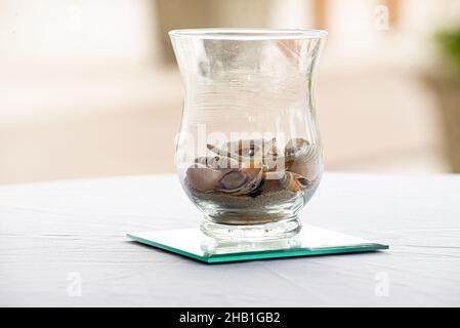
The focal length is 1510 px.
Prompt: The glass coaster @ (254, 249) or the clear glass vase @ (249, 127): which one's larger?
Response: The glass coaster.

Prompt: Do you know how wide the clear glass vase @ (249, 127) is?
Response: 98 millimetres.

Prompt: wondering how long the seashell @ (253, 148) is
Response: 38 millimetres.

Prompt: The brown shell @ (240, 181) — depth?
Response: 1082 millimetres.

